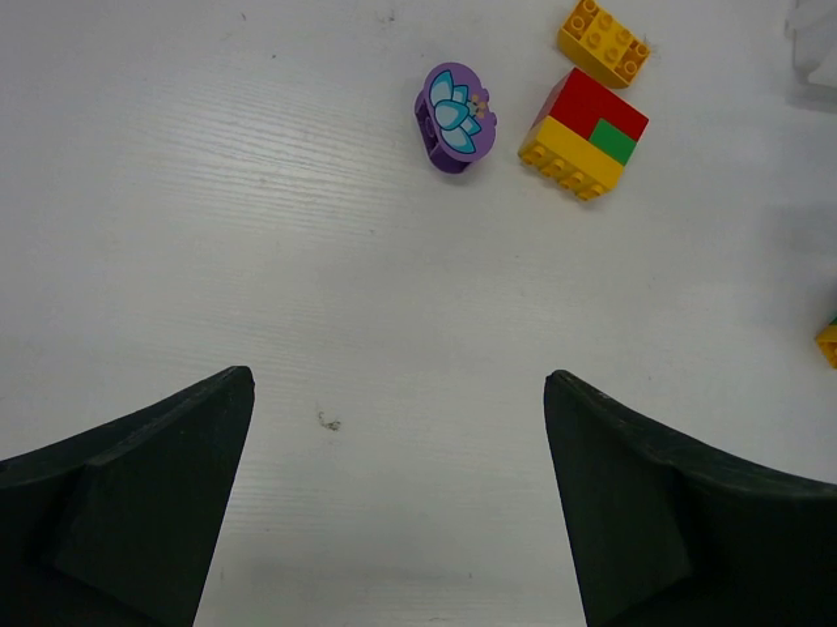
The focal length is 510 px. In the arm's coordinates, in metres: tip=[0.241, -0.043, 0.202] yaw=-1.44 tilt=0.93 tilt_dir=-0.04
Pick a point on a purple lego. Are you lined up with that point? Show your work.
Purple lego: at (458, 123)
Where the gripper would land if lowered straight down: (343, 356)
Error right in the image ≈ 0.066 m
Error up in the image ≈ 0.144 m
Image right, in the arm's axes = (cos(yaw), sin(yaw)) = (cos(-1.44), sin(-1.44)) = (0.130, -0.991)
Image up, in the arm's axes = (-sin(yaw), cos(yaw)) = (0.991, 0.130)
Move = error right × image right + error up × image up = 0.066 × (0.130, -0.991) + 0.144 × (0.991, 0.130) = (0.151, -0.047) m
Goal = tip + move = (0.241, -0.043) + (0.151, -0.047) = (0.392, -0.090) m
Distance to move = √(0.151² + (-0.047)²) = 0.158 m
Lined up (within 0.02 m)? 0.158 ≥ 0.02, so no
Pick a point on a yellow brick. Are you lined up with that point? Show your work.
Yellow brick: at (594, 39)
Where the gripper would land if lowered straight down: (343, 356)
Error right in the image ≈ 0.165 m
Error up in the image ≈ 0.214 m
Image right, in the arm's axes = (cos(yaw), sin(yaw)) = (cos(-1.44), sin(-1.44)) = (0.130, -0.991)
Image up, in the arm's axes = (-sin(yaw), cos(yaw)) = (0.991, 0.130)
Move = error right × image right + error up × image up = 0.165 × (0.130, -0.991) + 0.214 × (0.991, 0.130) = (0.234, -0.136) m
Goal = tip + move = (0.241, -0.043) + (0.234, -0.136) = (0.475, -0.179) m
Distance to move = √(0.234² + (-0.136)²) = 0.271 m
Lined up (within 0.02 m)? 0.271 ≥ 0.02, so no
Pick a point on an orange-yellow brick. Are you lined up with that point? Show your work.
Orange-yellow brick: at (559, 153)
Where the gripper would land if lowered straight down: (343, 356)
Error right in the image ≈ 0.134 m
Error up in the image ≈ 0.131 m
Image right, in the arm's axes = (cos(yaw), sin(yaw)) = (cos(-1.44), sin(-1.44)) = (0.130, -0.991)
Image up, in the arm's axes = (-sin(yaw), cos(yaw)) = (0.991, 0.130)
Move = error right × image right + error up × image up = 0.134 × (0.130, -0.991) + 0.131 × (0.991, 0.130) = (0.147, -0.116) m
Goal = tip + move = (0.241, -0.043) + (0.147, -0.116) = (0.388, -0.159) m
Distance to move = √(0.147² + (-0.116)²) = 0.187 m
Lined up (within 0.02 m)? 0.187 ≥ 0.02, so no
